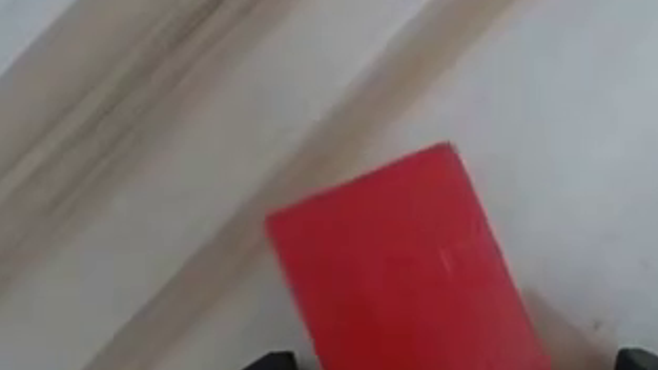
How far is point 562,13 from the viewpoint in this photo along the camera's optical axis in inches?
3.81

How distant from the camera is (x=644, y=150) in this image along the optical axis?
93 mm

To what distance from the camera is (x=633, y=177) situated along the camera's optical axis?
0.305ft

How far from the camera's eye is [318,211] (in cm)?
8.0

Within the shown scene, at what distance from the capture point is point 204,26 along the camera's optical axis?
100 mm

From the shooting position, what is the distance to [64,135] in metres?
0.099

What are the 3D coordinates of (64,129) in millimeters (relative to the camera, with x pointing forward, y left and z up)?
(99, 36, 7)

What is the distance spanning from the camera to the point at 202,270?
0.311ft

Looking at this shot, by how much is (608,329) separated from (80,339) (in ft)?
0.239

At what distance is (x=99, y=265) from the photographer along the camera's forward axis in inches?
3.77

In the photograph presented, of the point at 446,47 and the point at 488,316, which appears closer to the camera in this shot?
the point at 488,316

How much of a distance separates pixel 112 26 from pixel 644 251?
8.0 centimetres

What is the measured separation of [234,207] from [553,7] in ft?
0.173

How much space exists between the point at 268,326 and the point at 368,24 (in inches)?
1.75

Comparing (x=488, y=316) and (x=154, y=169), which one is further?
(x=154, y=169)

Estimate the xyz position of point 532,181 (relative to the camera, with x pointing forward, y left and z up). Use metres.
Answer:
(0.094, -0.029, 0.000)

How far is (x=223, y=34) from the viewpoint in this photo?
0.326 feet

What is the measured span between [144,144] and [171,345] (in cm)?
2.8

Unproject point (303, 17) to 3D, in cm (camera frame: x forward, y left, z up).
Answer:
(9.9, 0.3, 2.3)

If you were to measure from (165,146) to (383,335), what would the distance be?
4.2cm
